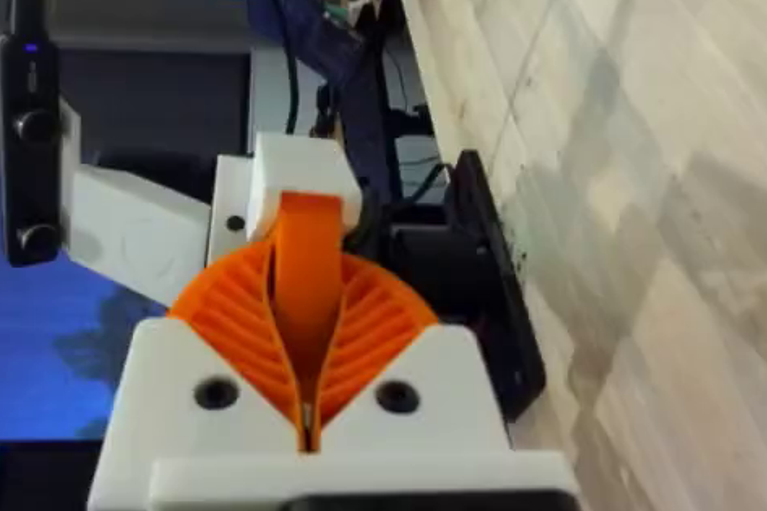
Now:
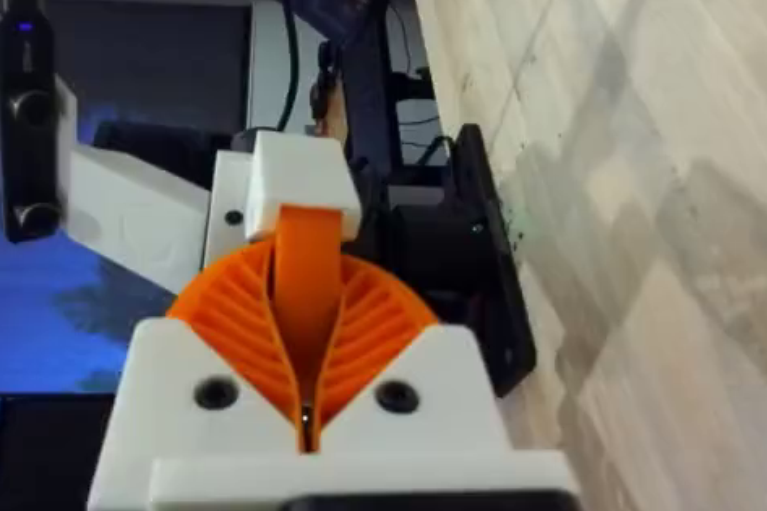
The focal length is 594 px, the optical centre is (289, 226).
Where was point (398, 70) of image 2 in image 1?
[395, 107]
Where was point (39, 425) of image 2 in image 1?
[38, 474]
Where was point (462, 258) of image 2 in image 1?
[466, 279]
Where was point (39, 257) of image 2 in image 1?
[41, 301]
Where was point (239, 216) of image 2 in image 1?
[240, 221]
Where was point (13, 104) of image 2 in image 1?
[18, 124]
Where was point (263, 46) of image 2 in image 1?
[263, 91]
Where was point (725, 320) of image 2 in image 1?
[735, 317]
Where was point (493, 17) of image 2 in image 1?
[487, 44]
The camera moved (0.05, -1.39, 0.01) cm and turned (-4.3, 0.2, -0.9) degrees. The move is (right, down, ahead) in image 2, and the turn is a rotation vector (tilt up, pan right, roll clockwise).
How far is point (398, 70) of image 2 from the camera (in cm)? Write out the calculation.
Same point in image 1: (395, 107)
Lens distortion: small
With the camera's turn undone = (395, 107) rotated by (4.3, -0.2, 0.9) degrees = (397, 62)
Shift in y = 62 - 70 = -8 px, too small to triangulate
Depth by eye ≈ 99.2 cm
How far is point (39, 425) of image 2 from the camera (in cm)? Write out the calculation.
Same point in image 1: (38, 474)
Lens distortion: small
With the camera's turn undone = (38, 474) rotated by (4.3, -0.2, 0.9) degrees = (39, 420)
Shift in y = 420 - 425 = -5 px, too small to triangulate
Depth by eye ≈ 174.2 cm
